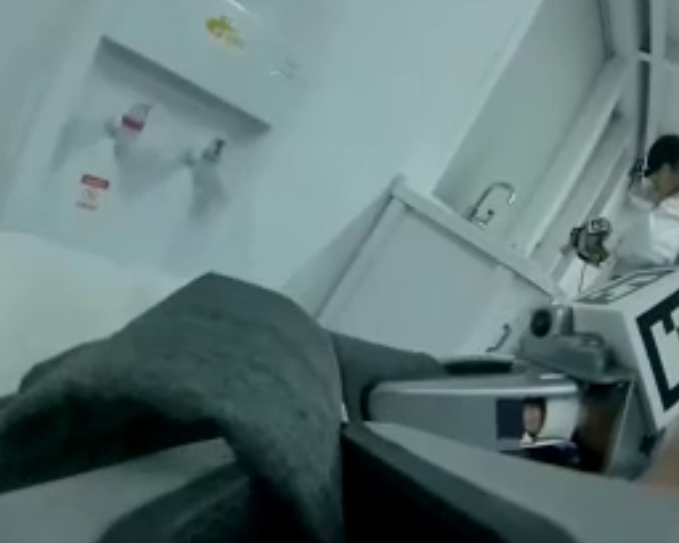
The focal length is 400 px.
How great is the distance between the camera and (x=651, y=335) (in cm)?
16.4

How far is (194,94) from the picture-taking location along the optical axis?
1.400 feet

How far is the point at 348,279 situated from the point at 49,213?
1041 millimetres

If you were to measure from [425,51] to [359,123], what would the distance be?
1.021 ft

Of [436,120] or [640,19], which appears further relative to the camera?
[640,19]

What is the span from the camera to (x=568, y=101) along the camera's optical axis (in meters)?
2.340

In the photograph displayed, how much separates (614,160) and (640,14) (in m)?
1.601

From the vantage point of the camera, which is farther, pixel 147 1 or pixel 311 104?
pixel 311 104

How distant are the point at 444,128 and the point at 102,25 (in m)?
1.199

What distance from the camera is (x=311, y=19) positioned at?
78.8 centimetres

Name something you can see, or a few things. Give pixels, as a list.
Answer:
- grey backpack strap (253, 417)
- water dispenser (176, 109)

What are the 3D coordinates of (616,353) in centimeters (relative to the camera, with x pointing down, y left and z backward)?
(4.2, -13.6, -17.5)

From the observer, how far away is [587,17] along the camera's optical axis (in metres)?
1.953

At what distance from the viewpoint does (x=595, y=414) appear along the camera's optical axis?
173 millimetres

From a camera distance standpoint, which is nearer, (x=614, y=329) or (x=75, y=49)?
(x=614, y=329)

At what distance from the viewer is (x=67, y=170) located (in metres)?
0.397

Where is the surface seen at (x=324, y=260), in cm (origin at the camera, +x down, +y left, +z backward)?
(-3.4, 4.7, -127.8)

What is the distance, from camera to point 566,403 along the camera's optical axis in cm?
17.3
